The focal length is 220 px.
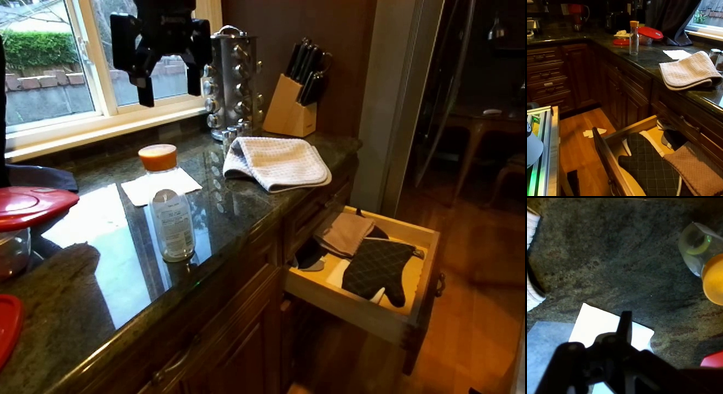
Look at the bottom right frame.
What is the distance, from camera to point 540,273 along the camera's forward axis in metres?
0.42

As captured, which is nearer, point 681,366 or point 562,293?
point 562,293

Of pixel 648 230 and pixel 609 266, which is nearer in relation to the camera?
pixel 648 230

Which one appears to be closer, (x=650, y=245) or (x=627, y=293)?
(x=650, y=245)

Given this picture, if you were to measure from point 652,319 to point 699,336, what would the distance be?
10.9cm

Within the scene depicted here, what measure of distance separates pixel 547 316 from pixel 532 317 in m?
0.03

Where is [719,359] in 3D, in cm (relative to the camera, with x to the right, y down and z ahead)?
(16.8, 11.4, 36.8)

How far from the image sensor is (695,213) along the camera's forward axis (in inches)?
13.49

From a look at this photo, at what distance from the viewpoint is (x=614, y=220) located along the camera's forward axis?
1.187ft

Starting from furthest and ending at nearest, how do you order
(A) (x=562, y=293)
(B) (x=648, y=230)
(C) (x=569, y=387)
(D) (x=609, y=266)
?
1. (A) (x=562, y=293)
2. (D) (x=609, y=266)
3. (B) (x=648, y=230)
4. (C) (x=569, y=387)

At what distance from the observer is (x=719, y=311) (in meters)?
0.41

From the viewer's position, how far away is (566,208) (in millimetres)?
358

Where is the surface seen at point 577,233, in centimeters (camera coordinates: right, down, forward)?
(-7.9, -10.6, 37.6)

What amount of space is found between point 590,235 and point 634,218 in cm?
8.0

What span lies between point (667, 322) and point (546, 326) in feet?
0.84

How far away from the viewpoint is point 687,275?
390mm

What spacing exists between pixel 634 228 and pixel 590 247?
82mm

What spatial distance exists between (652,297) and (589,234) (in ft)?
0.53

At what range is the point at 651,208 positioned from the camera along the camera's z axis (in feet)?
1.14

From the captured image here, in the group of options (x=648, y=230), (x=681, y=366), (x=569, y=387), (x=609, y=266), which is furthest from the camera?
(x=681, y=366)

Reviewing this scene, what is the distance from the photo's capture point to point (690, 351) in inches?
18.45

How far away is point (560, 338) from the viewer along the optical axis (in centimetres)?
48.6

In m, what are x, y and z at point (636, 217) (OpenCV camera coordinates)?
(0.020, -0.130, 0.356)
